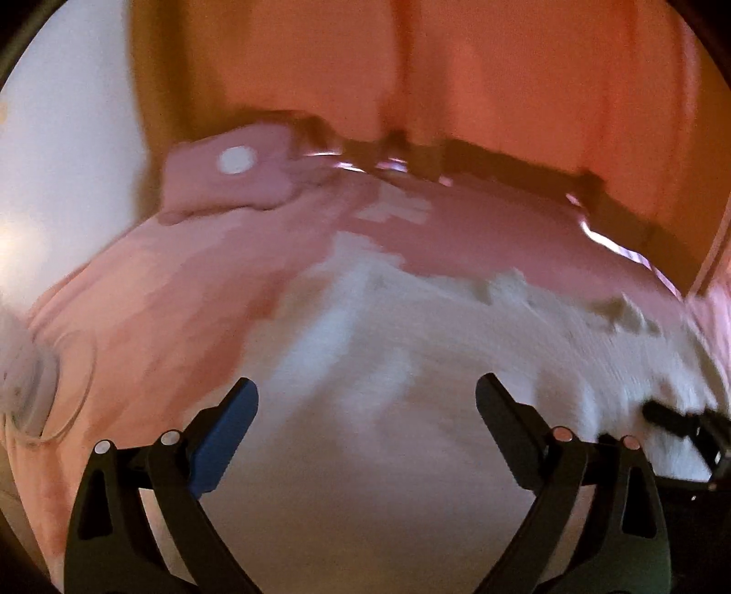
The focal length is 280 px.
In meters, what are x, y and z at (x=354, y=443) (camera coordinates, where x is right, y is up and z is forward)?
(-0.004, -0.084, 0.145)

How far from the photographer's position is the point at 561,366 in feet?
0.58

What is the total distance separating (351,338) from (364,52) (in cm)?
33.0

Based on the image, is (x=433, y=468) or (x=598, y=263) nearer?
(x=433, y=468)

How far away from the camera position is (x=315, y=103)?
317 mm

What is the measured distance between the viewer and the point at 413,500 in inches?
4.71

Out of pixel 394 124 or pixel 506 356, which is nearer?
pixel 506 356

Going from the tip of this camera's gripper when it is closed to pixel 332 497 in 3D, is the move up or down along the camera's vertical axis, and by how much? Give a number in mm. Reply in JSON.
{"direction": "down", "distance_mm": 72}

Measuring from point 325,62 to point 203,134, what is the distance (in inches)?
9.36

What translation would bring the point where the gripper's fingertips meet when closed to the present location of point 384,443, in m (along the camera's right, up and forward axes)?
(0.013, -0.050, 0.014)

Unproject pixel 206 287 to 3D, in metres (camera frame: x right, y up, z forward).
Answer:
(-0.150, 0.008, 0.243)

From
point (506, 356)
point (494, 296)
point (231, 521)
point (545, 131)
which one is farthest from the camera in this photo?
point (545, 131)

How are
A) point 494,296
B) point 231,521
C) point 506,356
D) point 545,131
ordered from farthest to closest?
point 545,131, point 494,296, point 506,356, point 231,521

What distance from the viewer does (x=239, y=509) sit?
110 mm

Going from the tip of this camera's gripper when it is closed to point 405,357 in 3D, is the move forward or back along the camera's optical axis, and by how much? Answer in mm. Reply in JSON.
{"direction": "forward", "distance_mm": 59}

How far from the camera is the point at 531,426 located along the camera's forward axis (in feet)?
0.22

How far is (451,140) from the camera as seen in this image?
1.157 ft

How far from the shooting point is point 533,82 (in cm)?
23.6

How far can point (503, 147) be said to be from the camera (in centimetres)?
33.6

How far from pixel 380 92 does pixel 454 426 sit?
37.3cm

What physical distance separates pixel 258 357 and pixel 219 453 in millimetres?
122

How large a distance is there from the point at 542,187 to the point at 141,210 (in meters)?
0.69

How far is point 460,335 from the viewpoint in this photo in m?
0.20

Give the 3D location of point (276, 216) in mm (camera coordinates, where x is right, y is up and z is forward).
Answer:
(-109, 100, 338)

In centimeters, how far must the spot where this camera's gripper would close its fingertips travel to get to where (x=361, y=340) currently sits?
7.1

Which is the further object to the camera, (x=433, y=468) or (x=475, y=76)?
(x=475, y=76)

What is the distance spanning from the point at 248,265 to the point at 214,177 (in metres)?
0.17
